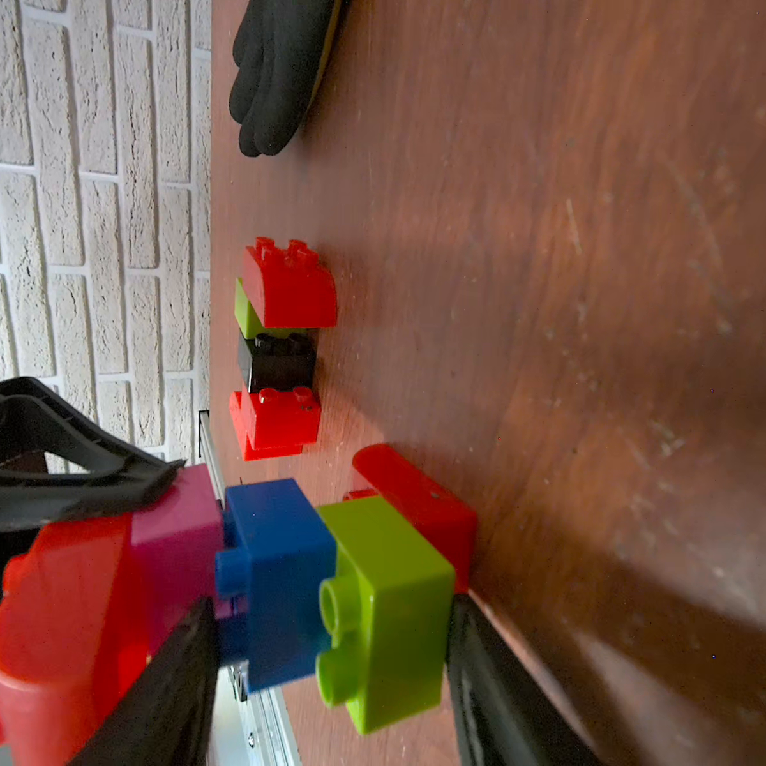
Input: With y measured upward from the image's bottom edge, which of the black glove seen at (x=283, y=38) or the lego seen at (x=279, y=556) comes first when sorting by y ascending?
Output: the lego
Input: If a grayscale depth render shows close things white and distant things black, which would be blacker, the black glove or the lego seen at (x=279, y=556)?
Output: the black glove
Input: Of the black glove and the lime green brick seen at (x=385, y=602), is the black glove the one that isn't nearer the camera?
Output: yes
